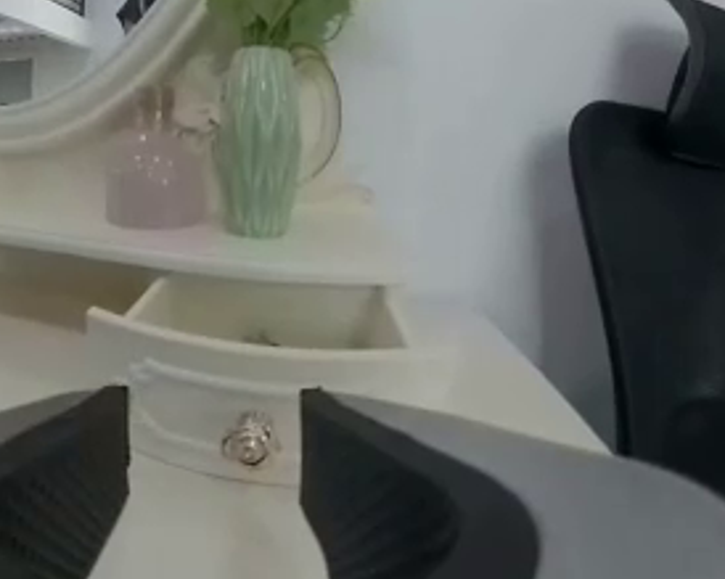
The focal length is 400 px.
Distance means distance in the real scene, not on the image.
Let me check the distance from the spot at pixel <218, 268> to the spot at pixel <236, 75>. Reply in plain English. The segment joining the spot at pixel <218, 268> and the spot at pixel <236, 75> has a length of 12.2 cm.
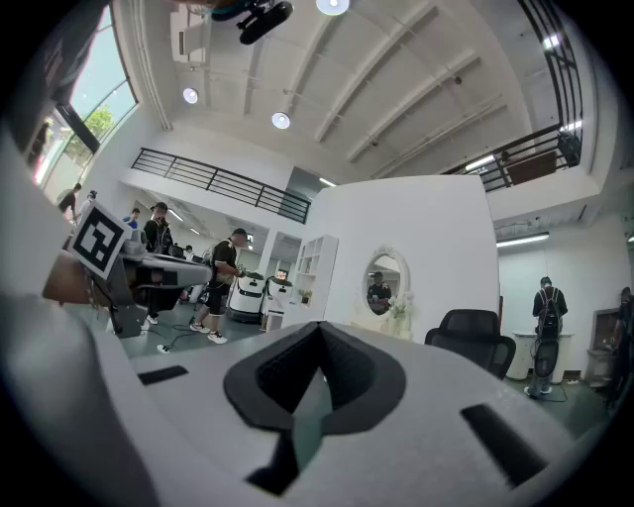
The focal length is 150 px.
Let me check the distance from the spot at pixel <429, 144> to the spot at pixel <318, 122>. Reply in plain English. The segment joining the spot at pixel <429, 144> and the spot at pixel <318, 122> has a length of 353.0 cm.
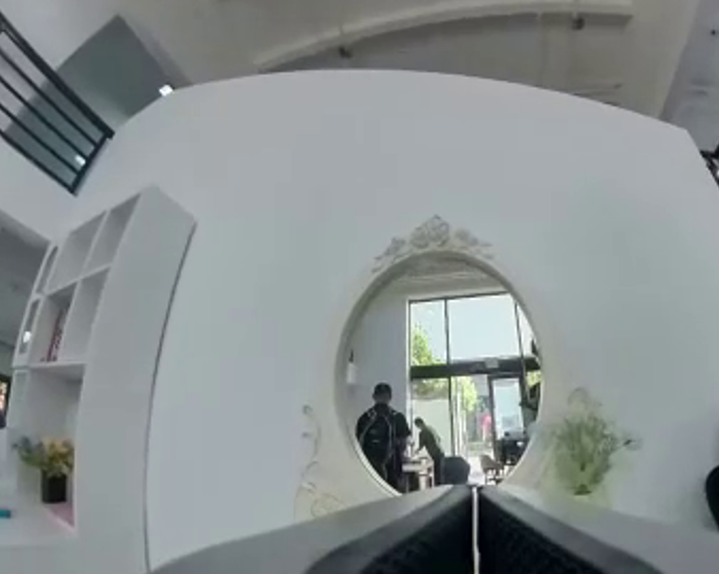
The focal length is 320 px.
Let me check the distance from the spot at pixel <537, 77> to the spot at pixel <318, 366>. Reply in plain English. The segment joining the spot at pixel <537, 77> and the spot at pixel <318, 366> has a length of 499.5 cm.
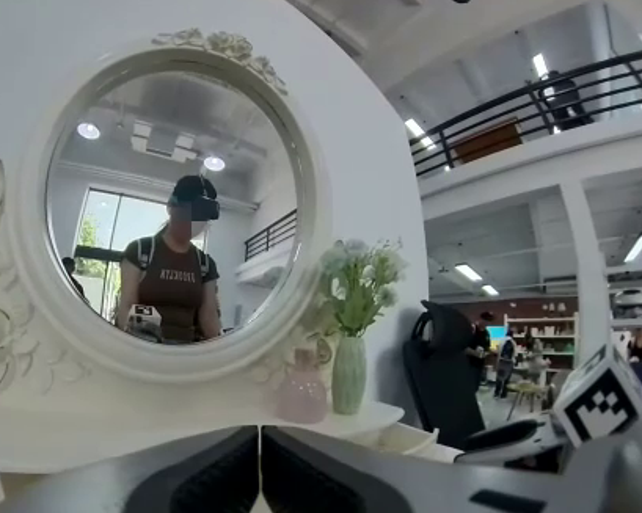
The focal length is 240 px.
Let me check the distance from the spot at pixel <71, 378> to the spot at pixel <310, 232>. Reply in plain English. The segment joining the spot at pixel <71, 378> and the spot at pixel <310, 232> has a length of 44.8 cm.
